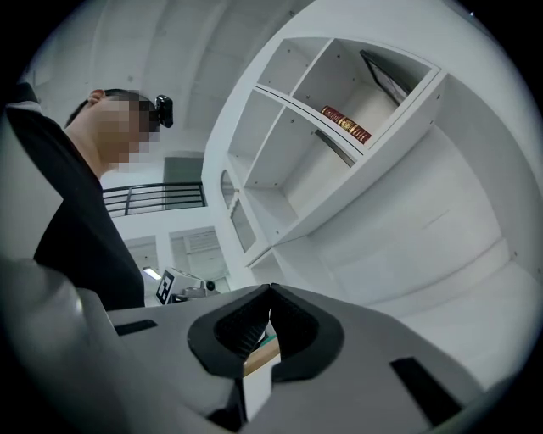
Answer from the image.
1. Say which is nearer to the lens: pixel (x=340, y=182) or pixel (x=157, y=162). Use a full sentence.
Of the two, pixel (x=340, y=182) and pixel (x=157, y=162), the one nearest the camera is pixel (x=340, y=182).
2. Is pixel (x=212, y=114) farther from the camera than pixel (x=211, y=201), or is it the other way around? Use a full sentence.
Between pixel (x=211, y=201) and pixel (x=212, y=114), the one that lies farther from the camera is pixel (x=212, y=114).
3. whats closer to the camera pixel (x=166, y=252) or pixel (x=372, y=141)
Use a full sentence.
Comparing how far pixel (x=166, y=252) and pixel (x=372, y=141) are from the camera, the nearer is pixel (x=372, y=141).
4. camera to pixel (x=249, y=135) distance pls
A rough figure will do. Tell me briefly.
The picture puts pixel (x=249, y=135) at a depth of 0.7m.
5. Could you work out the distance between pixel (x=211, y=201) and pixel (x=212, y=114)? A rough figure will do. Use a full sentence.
The direct distance between pixel (x=211, y=201) and pixel (x=212, y=114) works out to 3.0m.
